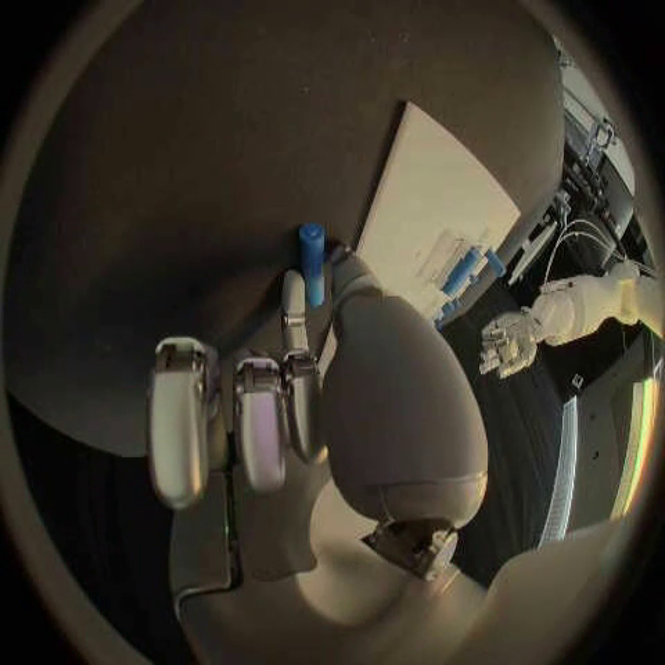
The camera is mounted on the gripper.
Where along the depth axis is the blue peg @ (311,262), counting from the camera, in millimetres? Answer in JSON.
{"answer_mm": 108}
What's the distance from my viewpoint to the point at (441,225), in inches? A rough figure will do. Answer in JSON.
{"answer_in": 6}
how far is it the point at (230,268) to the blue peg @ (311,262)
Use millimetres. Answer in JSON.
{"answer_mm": 47}
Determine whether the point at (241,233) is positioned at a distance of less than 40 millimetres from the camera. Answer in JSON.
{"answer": false}
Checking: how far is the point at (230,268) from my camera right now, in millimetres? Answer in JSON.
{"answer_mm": 95}
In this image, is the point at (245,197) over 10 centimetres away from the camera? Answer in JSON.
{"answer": false}
